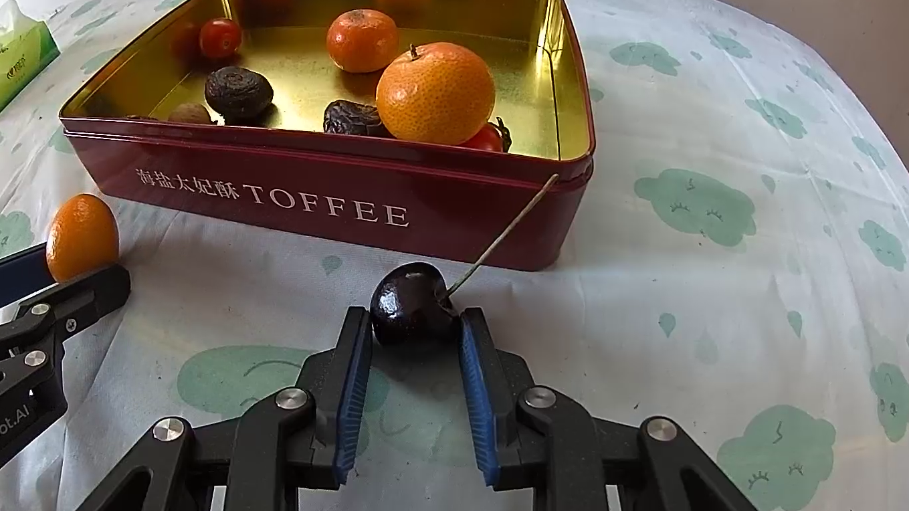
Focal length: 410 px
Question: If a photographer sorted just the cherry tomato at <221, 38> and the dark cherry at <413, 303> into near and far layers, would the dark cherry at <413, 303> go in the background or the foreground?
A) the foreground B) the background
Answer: A

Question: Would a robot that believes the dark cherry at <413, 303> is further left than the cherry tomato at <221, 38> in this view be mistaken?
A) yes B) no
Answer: A

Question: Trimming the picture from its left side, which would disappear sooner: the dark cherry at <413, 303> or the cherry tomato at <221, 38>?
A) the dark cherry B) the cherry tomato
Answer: B

